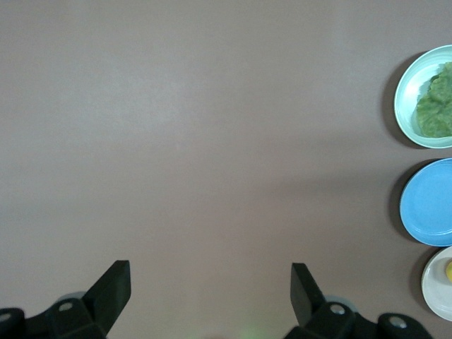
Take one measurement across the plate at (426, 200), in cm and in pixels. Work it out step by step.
Actual span ≈ 17.3 cm
Edges: (425, 166), (425, 243)
Span in the image = 243 − 166 = 77 px
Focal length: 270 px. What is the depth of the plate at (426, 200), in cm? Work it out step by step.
Depth = focal length × actual span ÷ span in the image = 270 × 17.3 ÷ 77 = 60.7 cm
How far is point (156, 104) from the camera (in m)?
0.572
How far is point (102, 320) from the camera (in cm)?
11.9
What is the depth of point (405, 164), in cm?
58.5
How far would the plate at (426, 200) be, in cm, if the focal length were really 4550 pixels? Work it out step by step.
Depth = focal length × actual span ÷ span in the image = 4550 × 17.3 ÷ 77 = 1022.3 cm
